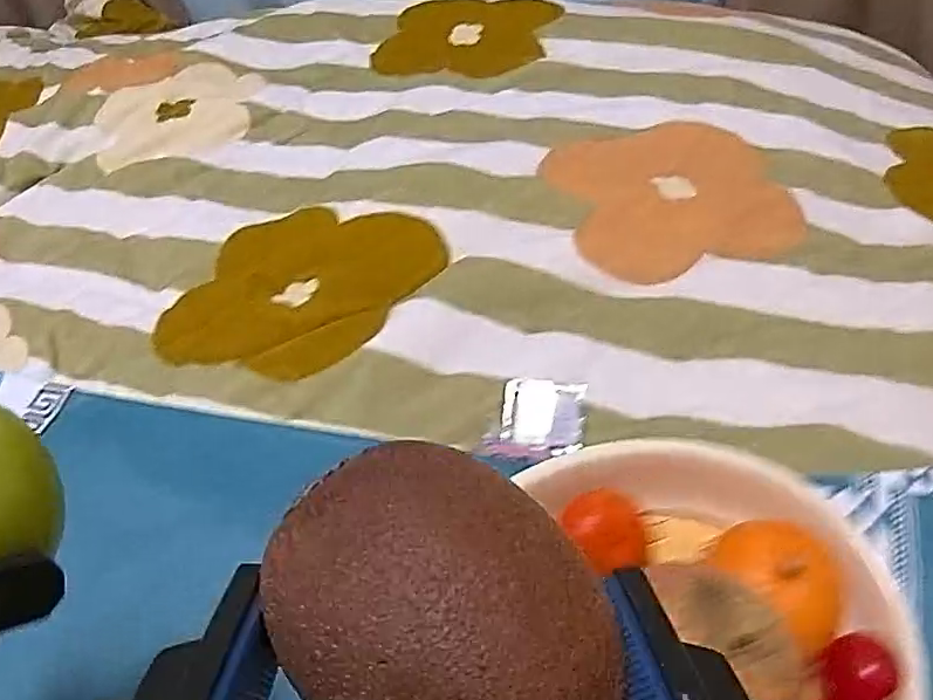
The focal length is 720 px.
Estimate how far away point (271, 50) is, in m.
1.032
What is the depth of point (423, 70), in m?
0.938
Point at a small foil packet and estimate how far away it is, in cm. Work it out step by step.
Position in the image: (541, 413)
Opposite edges: (498, 423), (584, 430)
Apparent span = √((584 − 498)² + (430 − 423)²) = 86 px
Physical span ≈ 6.7 cm
Distance = focal length × physical span / apparent span = 720 × 6.7 / 86 = 56.1 cm
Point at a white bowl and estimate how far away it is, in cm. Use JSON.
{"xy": [704, 482], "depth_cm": 27.8}
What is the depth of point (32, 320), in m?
0.740
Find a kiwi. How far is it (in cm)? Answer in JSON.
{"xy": [437, 619], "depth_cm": 9.1}
